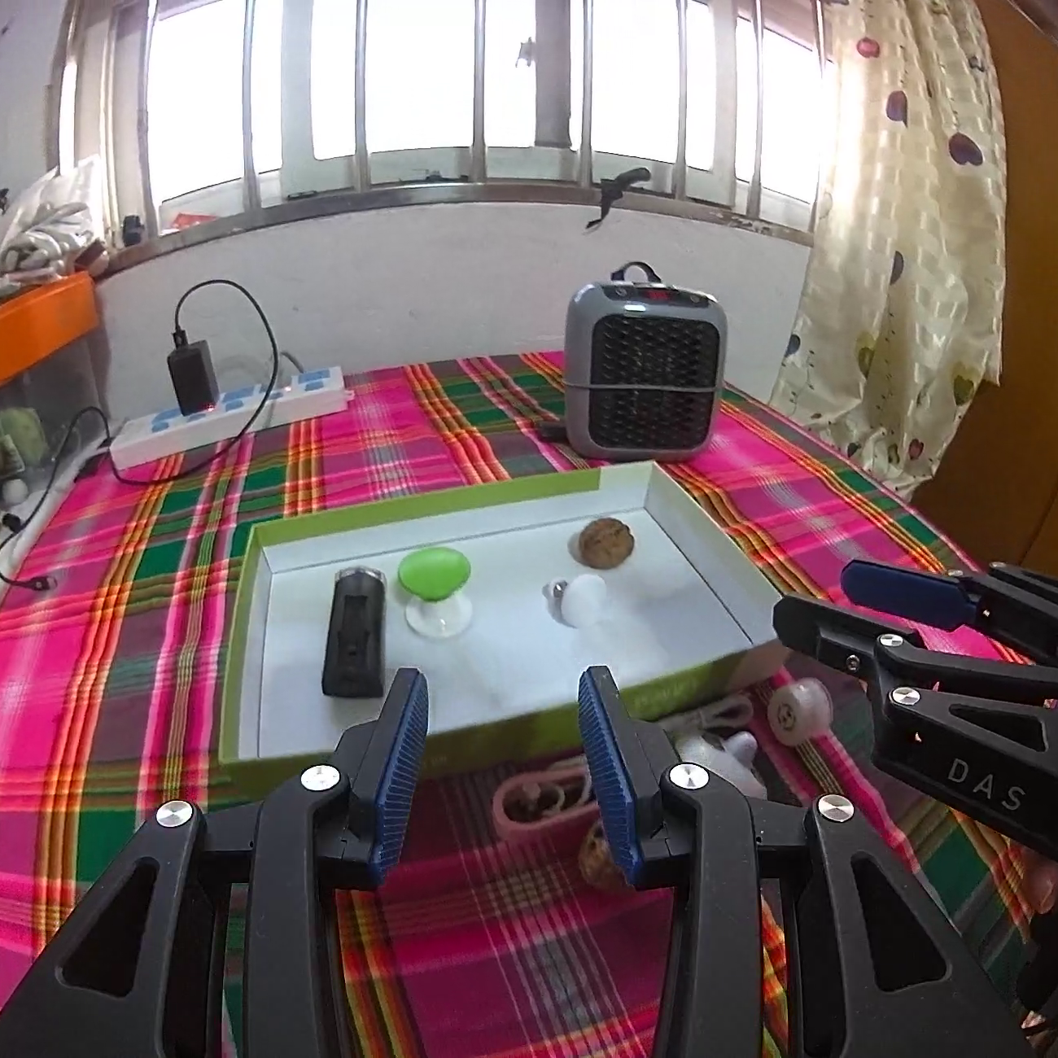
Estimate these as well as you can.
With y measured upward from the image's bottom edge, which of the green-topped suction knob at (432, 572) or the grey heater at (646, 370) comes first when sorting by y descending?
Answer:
The grey heater
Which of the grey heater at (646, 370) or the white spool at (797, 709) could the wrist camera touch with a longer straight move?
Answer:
The grey heater
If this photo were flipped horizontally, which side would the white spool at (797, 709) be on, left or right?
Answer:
Left
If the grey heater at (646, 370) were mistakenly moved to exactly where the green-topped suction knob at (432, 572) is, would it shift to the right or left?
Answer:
Left
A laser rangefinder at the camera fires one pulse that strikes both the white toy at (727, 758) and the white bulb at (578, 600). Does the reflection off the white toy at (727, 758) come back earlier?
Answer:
Yes
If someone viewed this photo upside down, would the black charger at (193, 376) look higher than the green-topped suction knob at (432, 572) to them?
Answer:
No
